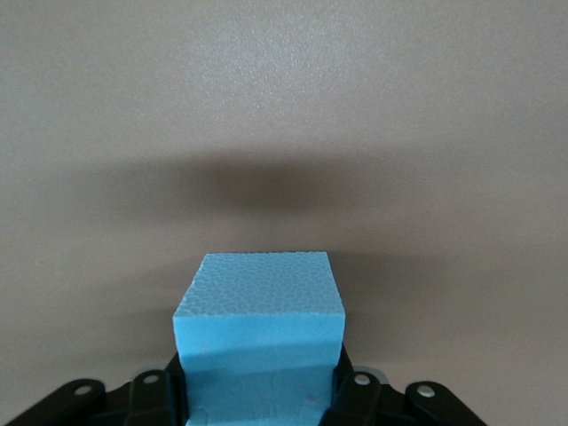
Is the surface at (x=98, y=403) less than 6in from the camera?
yes
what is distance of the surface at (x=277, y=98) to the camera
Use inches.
5.7
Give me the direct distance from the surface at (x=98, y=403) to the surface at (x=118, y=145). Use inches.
3.9
